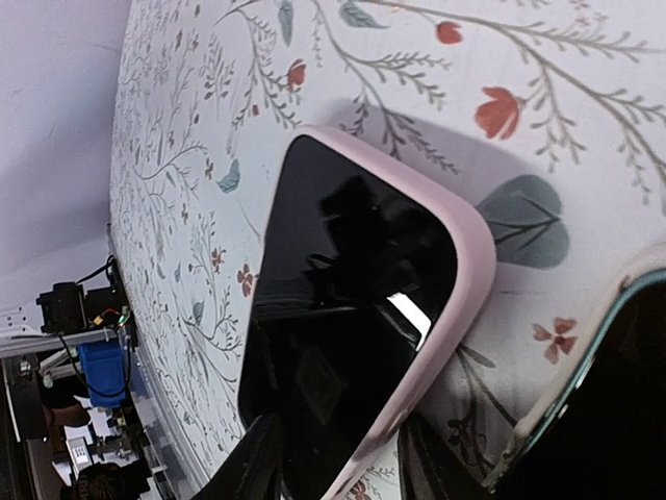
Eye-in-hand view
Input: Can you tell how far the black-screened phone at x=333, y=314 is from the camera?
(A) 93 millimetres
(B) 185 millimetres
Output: (A) 93 millimetres
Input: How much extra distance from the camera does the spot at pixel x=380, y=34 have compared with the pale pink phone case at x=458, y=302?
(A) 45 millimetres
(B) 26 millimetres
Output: (B) 26 millimetres
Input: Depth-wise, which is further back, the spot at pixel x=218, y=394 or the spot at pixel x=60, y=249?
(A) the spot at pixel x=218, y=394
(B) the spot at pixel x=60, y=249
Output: (B) the spot at pixel x=60, y=249
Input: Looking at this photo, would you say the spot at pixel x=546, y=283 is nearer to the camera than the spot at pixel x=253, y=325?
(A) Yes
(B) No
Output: (A) Yes
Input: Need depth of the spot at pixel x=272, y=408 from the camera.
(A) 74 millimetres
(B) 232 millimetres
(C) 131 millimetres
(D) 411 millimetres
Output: (C) 131 millimetres
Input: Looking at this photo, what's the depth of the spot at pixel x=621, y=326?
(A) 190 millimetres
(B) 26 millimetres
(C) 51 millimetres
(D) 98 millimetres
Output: (C) 51 millimetres
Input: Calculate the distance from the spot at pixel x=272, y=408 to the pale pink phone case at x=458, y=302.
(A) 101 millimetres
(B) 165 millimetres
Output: (A) 101 millimetres
